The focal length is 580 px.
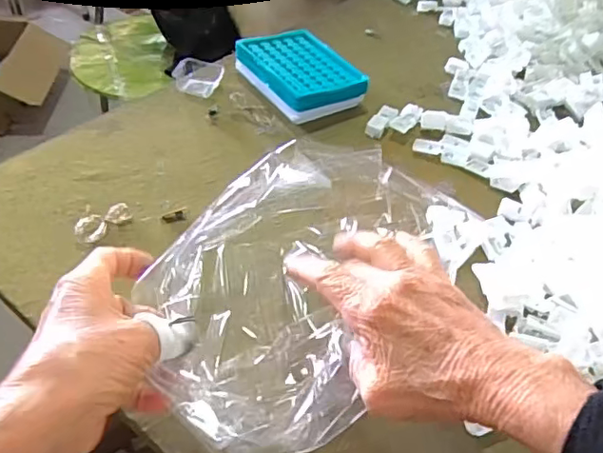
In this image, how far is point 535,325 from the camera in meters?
0.43

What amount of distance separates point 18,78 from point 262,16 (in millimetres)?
919

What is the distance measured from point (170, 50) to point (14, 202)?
0.87m

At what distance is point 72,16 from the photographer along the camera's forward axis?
7.488 feet

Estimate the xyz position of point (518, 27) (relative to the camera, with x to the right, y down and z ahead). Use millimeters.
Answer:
(278, -255, 735)

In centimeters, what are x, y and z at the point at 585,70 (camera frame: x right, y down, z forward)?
(34.9, -19.1, 70.7)

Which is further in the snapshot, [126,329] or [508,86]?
[508,86]

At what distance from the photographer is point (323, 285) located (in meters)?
0.34

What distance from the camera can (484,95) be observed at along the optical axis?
2.180 ft

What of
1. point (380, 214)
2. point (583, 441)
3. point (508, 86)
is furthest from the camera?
point (508, 86)

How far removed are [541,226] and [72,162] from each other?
1.413ft

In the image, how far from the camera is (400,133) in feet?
1.98

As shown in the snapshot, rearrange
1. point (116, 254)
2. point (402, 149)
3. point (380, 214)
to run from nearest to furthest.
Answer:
point (116, 254), point (380, 214), point (402, 149)

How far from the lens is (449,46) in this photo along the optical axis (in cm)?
75.8

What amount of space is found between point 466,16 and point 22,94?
1357 mm

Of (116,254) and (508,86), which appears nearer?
(116,254)

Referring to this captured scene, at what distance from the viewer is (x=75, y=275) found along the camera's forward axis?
0.32m

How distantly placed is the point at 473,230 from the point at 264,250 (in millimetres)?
189

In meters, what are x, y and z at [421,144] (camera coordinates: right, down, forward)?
(0.124, -0.084, 0.591)

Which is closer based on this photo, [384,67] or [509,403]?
[509,403]

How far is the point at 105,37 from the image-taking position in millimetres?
1308

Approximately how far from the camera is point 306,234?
47.3 cm

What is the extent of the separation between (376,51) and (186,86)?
0.832 ft
